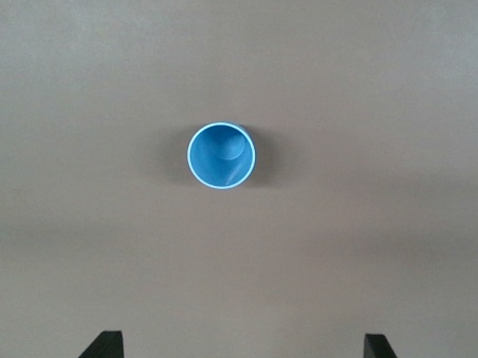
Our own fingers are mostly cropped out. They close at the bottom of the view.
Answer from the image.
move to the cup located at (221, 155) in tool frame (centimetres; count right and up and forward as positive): [-6.0, 6.5, 42.1]
